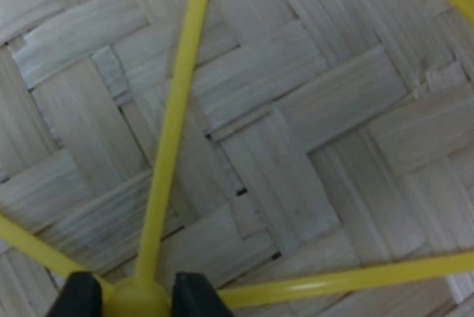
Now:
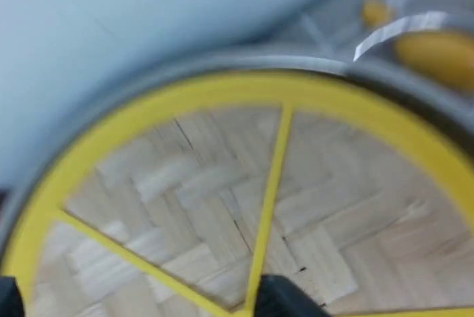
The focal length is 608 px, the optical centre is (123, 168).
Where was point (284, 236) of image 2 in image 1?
[209, 133]
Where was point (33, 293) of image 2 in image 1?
out of view
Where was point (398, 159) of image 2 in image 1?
out of view
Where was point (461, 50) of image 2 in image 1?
out of view
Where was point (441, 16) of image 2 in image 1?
out of view
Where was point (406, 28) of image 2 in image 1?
out of view
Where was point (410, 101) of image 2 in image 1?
out of view
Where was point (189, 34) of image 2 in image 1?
out of view
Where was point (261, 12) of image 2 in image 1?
out of view
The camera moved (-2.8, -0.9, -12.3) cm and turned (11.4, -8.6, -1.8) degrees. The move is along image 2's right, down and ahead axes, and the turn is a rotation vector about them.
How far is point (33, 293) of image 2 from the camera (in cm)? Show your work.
In image 1: out of view, so can't triangulate
Depth by eye ≈ 28.8 cm
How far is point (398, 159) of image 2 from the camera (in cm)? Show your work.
In image 1: out of view, so can't triangulate
Depth by eye ≈ 26.1 cm
